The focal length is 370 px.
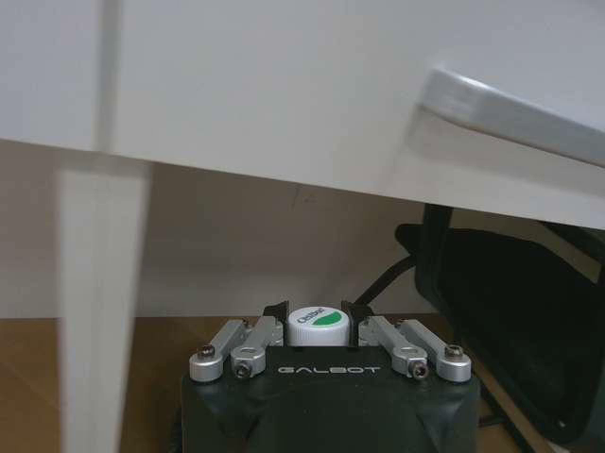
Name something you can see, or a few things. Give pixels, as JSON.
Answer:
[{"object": "white-and-green bottle cap", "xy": [317, 326]}]

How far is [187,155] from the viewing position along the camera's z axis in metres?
0.174
